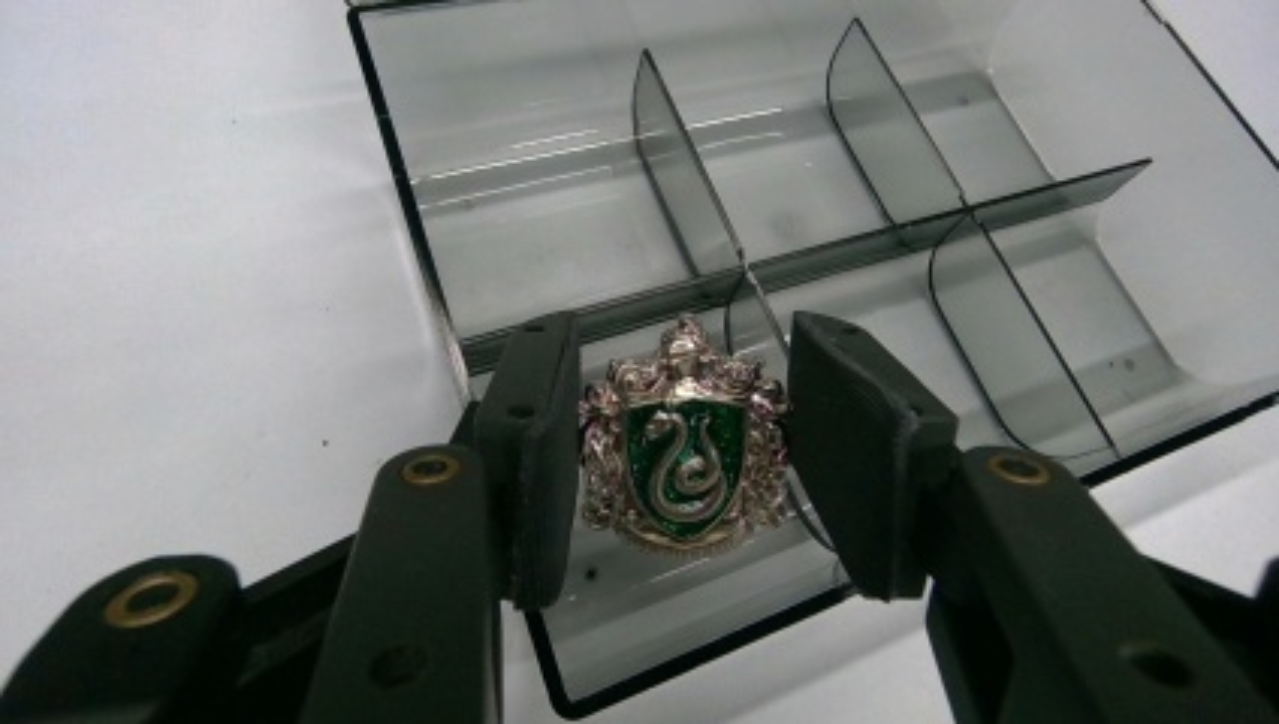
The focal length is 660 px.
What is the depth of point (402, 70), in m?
0.166
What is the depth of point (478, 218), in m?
0.154
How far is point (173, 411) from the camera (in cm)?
12.9
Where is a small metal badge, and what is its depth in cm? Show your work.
Pixel: (686, 408)
Opposite edges: (582, 431), (781, 437)
Size in the image = sqrt((781 - 582)^2 + (437 - 431)^2) = 199 px
Real size ≈ 3.0 cm
Distance = focal length * real size / size in the image = 660 * 3.0 / 199 = 9.9 cm
